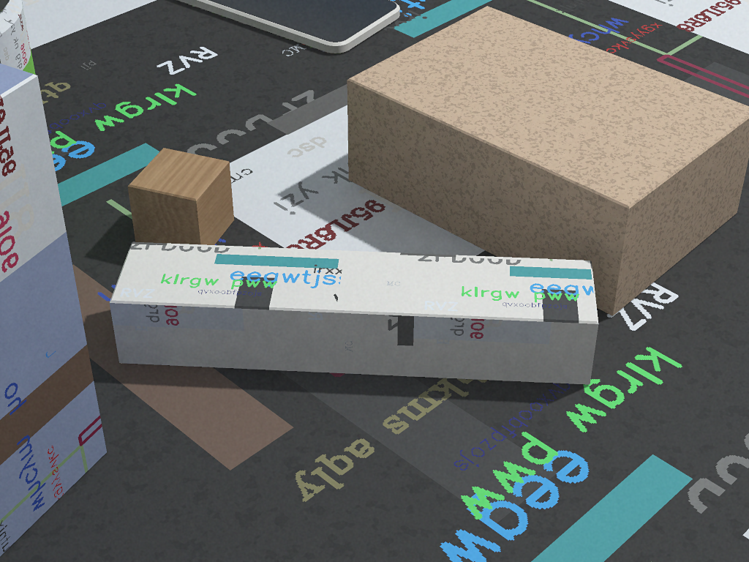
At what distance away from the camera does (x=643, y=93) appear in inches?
24.92

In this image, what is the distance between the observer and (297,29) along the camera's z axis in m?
0.805

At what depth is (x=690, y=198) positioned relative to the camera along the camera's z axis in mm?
603

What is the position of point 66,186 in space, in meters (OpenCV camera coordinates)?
(-0.165, -0.051, 0.679)

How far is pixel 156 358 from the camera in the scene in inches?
22.16

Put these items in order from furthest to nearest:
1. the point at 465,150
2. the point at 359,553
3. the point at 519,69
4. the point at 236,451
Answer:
the point at 519,69, the point at 465,150, the point at 236,451, the point at 359,553

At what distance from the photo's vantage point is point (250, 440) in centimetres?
52.9

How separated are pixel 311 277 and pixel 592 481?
0.489 feet

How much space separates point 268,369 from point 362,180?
15.1cm

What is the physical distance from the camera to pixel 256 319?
21.44 inches

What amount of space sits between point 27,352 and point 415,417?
0.553ft

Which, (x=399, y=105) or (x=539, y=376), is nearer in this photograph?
(x=539, y=376)

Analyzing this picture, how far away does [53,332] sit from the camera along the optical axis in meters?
0.465

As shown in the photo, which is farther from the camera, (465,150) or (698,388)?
(465,150)

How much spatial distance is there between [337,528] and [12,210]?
17.4cm

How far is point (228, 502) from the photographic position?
502mm

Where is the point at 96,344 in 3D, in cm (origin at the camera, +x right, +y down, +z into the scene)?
(-12.7, 2.9, 57.7)
